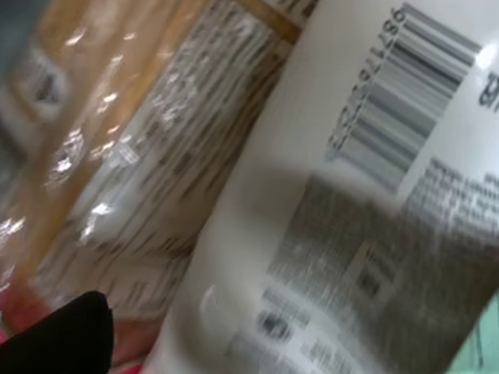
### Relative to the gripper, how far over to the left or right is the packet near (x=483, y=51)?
0.025 meters to the right

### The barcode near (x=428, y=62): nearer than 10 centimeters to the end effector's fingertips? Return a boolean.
True

